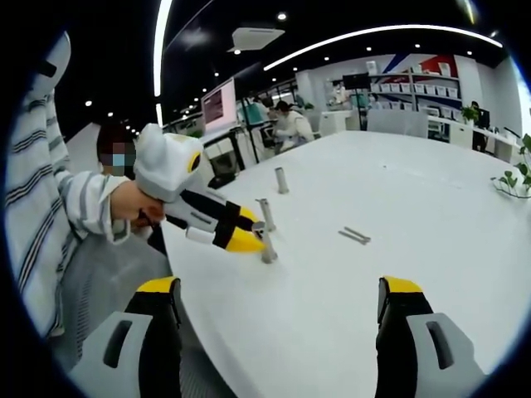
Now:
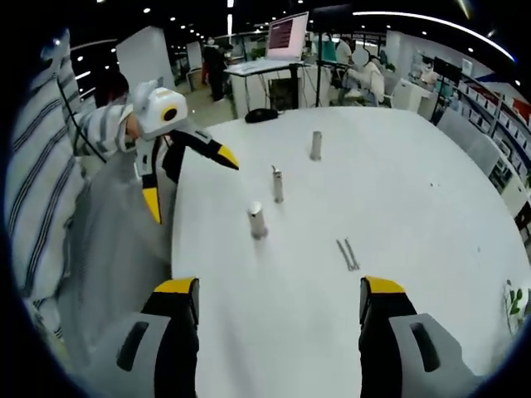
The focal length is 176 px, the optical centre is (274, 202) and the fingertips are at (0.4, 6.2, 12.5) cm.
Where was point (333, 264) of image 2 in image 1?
[345, 248]
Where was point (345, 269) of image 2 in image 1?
[357, 245]
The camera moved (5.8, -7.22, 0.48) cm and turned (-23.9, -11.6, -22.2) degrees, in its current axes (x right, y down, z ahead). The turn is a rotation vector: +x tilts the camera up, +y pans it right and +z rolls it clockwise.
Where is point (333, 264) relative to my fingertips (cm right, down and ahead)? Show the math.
In image 1: (345, 248)
Lens distortion: small
With the camera's turn undone = (345, 248) rotated by (23.9, 11.6, 22.2) degrees = (375, 207)
Shift in y = 207 − 264 = -57 px
Pixels from centre = 207 − 202 = 5 px
Depth = (focal length × move down − pixels from centre × move ahead) / shift = (176 × (-7.22) − 5 × 0.48) / (-57) = (-1270.72 − 2.4) / (-57) = -1273.12 / (-57) = 22.3 cm
Right of the camera ≈ 8.2 cm
Down from the camera ≈ 8.6 cm
From the fingertips = (right, down, depth) − fingertips = (8.2, 8.6, 22.3) − (0.4, 6.2, 12.5) = (7.8, 2.4, 9.8) cm
Would the fingertips close on that exact spot? no
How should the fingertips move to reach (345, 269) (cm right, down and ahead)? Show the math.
In image 1: (357, 245)
Lens distortion: noticeable, but triangulation still works here
With the camera's turn undone = (357, 245) rotated by (23.9, 11.6, 22.2) degrees = (389, 210)
Shift in y = 210 − 269 = -59 px
Pixels from centre = 210 − 202 = 8 px
Depth = (focal length × move down − pixels from centre × move ahead) / shift = (176 × (-7.22) − 8 × 0.48) / (-59) = (-1270.72 − 3.84) / (-59) = -1274.56 / (-59) = 21.6 cm
Right of the camera ≈ 9.7 cm
Down from the camera ≈ 9.2 cm
From the fingertips = (right, down, depth) − fingertips = (9.7, 9.2, 21.6) − (0.4, 6.2, 12.5) = (9.3, 3.0, 9.1) cm
Would the fingertips close on that exact spot? no
